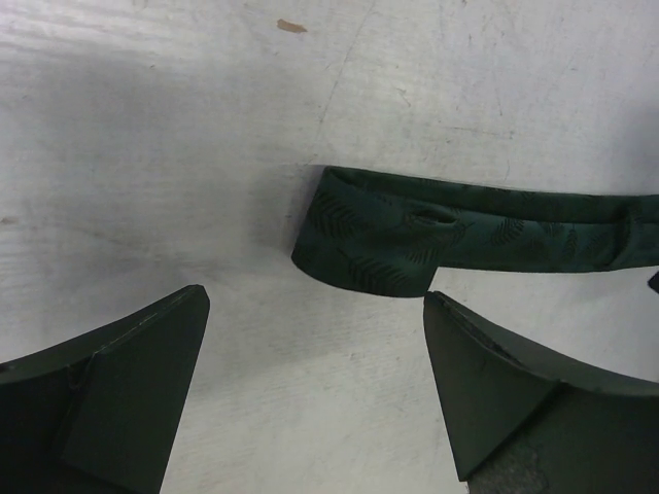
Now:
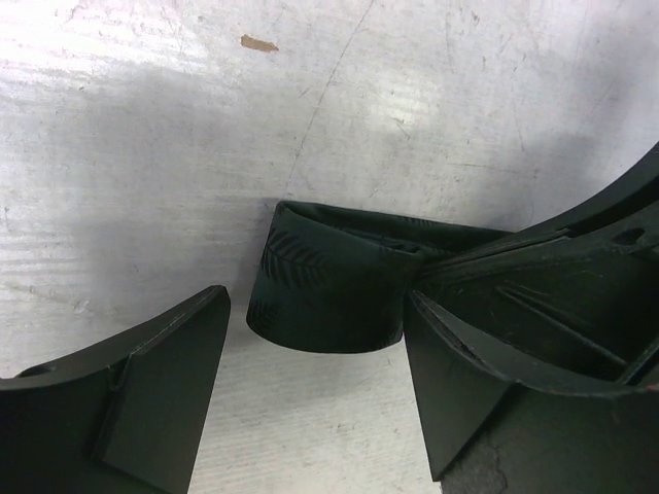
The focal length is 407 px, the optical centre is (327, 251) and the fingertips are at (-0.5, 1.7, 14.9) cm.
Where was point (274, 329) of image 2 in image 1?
[313, 267]
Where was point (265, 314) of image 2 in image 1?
[306, 254]
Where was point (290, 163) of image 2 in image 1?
[316, 128]
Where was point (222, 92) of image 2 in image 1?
[262, 67]
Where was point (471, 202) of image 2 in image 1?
[458, 160]
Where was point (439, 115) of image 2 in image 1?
[433, 86]
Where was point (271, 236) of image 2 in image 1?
[316, 195]
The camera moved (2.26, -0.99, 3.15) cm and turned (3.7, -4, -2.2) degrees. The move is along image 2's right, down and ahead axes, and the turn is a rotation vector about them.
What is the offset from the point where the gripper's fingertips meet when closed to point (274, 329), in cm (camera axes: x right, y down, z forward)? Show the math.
Same point in image 1: (313, 267)
Lens distortion: small
Corrected for the turn = (313, 267) rotated by (-3.7, 4, 2.2) degrees = (340, 293)
Shift in x = 340 − 274 = 66 px
Pixels from centre = 340 − 327 = 13 px
Depth = (focal length × move right − pixels from centre × move ahead) ÷ shift = (407 × 2.26 − 13 × 3.15) ÷ 66 = (919.82 − 40.95) ÷ 66 = 878.87 ÷ 66 = 13.3 cm
Right of the camera = (x − centre x) × depth ÷ focal length = (274 − 327) × 13.3 ÷ 407 = -1.7 cm
Down from the camera = (y − centre y) × depth ÷ focal length = (329 − 251) × 13.3 ÷ 407 = 2.5 cm
Offset = (right, down, depth) − fingertips = (-1.7, 2.5, 13.3) − (-0.5, 1.7, 14.9) = (-1.2, 0.8, -1.6) cm
Would the fingertips close on that exact spot? yes
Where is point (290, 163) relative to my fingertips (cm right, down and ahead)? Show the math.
Same point in image 1: (316, 128)
Lens distortion: small
Corrected for the turn = (316, 128) rotated by (-3.7, 4, 2.2) degrees = (349, 156)
Shift in x = 349 − 290 = 59 px
Pixels from centre = 349 − 327 = 22 px
Depth = (focal length × move right − pixels from centre × move ahead) ÷ shift = (407 × 2.26 − 22 × 3.15) ÷ 59 = (919.82 − 69.3) ÷ 59 = 850.52 ÷ 59 = 14.4 cm
Right of the camera = (x − centre x) × depth ÷ focal length = (290 − 327) × 14.4 ÷ 407 = -1.3 cm
Down from the camera = (y − centre y) × depth ÷ focal length = (163 − 251) × 14.4 ÷ 407 = -3.1 cm
Offset = (right, down, depth) − fingertips = (-1.3, -3.1, 14.4) − (-0.5, 1.7, 14.9) = (-0.8, -4.8, -0.5) cm
Would the fingertips close on that exact spot? no
